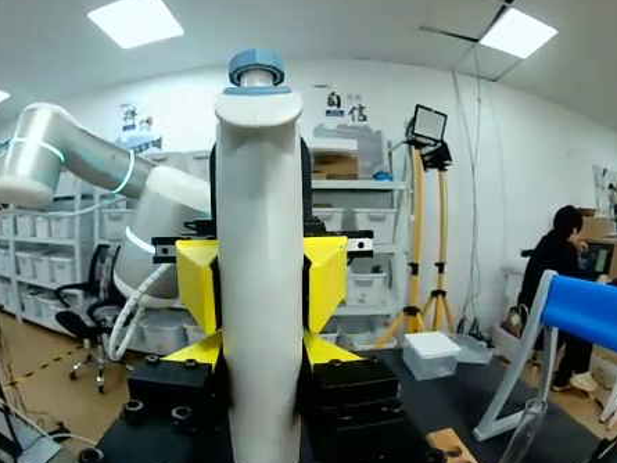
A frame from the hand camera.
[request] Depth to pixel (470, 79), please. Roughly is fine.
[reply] approx. 2.4 m
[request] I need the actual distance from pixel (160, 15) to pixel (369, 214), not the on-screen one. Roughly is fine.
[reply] approx. 2.1 m
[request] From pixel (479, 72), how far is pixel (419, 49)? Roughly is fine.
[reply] approx. 0.8 m
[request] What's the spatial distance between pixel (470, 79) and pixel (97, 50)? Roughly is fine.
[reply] approx. 3.6 m
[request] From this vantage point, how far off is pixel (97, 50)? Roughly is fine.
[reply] approx. 1.7 m
